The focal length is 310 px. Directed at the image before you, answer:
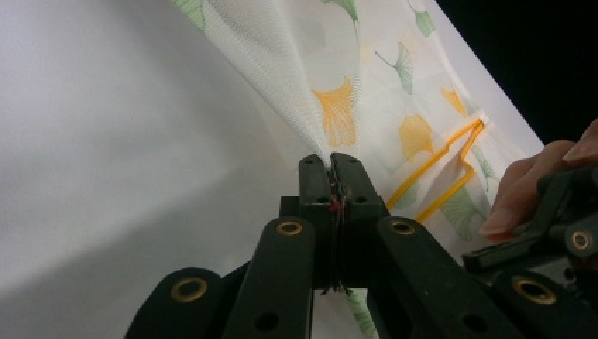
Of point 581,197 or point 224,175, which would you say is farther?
point 224,175

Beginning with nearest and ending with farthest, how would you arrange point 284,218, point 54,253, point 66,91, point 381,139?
1. point 284,218
2. point 54,253
3. point 66,91
4. point 381,139

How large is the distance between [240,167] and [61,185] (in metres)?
0.072

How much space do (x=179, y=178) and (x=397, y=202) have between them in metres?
0.142

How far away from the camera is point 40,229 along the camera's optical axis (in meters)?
0.101

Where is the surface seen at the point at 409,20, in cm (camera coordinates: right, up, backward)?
(11.9, 16.0, -32.7)

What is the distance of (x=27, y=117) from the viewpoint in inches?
4.42

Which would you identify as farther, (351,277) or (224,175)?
(224,175)

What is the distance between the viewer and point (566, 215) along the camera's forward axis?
0.102 meters

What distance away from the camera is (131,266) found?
0.111 m

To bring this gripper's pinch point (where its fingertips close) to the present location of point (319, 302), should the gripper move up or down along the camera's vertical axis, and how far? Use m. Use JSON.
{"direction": "down", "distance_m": 0.060}

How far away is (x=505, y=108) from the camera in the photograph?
1.424ft

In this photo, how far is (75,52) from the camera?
0.434ft

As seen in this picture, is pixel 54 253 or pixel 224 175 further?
pixel 224 175

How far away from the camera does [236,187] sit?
14.8 centimetres

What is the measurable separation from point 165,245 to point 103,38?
102mm

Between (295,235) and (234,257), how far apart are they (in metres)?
0.072

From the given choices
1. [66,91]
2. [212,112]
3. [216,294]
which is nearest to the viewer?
[216,294]

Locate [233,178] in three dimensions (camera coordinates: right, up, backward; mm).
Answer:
(-32, -4, -149)

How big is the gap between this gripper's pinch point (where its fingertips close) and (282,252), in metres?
0.051

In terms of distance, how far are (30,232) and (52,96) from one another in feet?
0.178

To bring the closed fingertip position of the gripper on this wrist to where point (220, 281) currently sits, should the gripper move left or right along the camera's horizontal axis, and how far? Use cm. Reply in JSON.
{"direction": "left", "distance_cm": 2.5}

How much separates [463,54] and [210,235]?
0.448 m

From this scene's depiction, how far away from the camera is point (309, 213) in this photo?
8.2 centimetres

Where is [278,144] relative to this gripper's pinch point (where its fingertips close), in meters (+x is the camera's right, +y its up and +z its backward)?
(-0.022, 0.016, -0.062)

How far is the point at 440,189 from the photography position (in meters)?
0.243

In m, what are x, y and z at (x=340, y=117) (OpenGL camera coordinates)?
(0.029, 0.036, -0.213)
